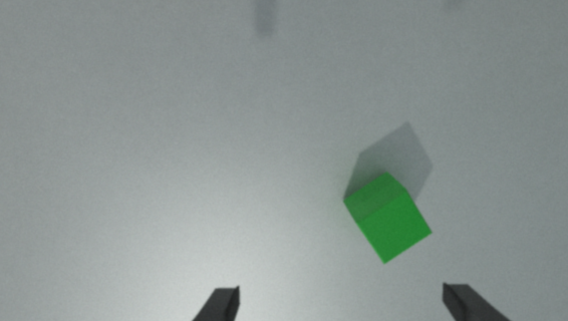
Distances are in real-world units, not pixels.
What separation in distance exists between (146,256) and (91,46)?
0.336ft

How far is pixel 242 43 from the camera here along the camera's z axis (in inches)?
6.91

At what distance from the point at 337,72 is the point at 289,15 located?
0.034 metres

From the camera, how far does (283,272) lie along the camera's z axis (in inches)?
8.29

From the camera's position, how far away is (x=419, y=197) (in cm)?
20.4

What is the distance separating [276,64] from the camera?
0.179 m

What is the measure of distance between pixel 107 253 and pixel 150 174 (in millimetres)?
47

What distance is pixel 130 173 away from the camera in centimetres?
18.9

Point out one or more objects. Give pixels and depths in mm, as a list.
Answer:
- cube (387,217): 175 mm

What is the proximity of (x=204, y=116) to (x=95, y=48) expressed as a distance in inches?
2.07

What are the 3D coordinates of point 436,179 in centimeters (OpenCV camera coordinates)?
(8.3, 1.0, 20.2)

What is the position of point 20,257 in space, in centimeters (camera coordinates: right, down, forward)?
(-12.5, 4.6, 19.6)

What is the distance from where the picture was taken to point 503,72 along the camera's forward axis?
188 mm

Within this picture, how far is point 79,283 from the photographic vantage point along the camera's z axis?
0.665ft

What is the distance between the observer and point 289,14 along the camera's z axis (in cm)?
17.3
